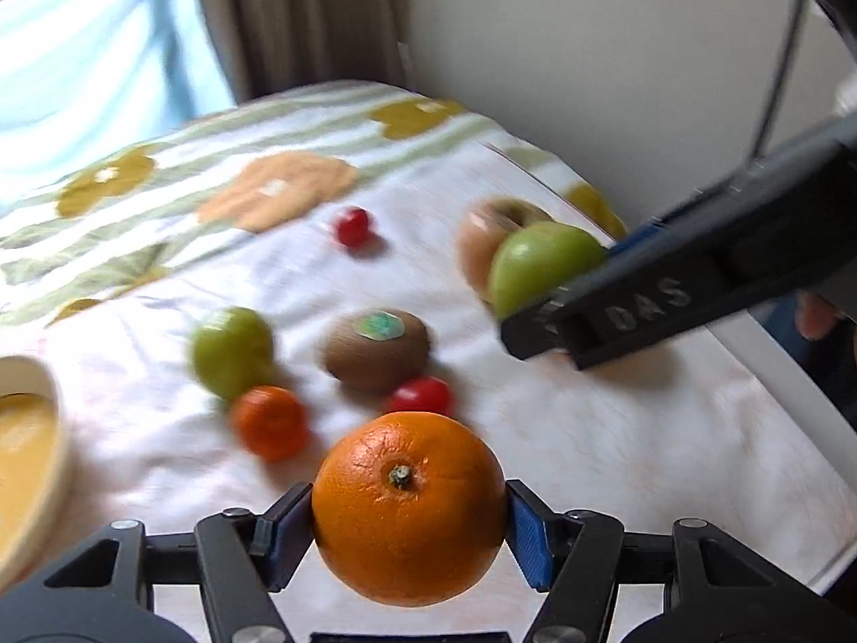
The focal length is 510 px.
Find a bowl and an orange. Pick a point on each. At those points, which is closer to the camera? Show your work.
Bowl: pixel (7, 375), depth ≈ 28.6 cm
Orange: pixel (410, 499), depth ≈ 11.6 cm
Depths: 11.6 < 28.6
Answer: orange
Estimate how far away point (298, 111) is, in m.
1.069
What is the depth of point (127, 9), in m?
1.008
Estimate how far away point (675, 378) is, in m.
0.277
